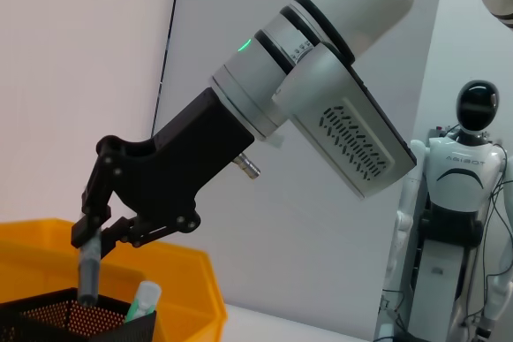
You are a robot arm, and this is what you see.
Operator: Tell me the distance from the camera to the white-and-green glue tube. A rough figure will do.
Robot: 36 centimetres.
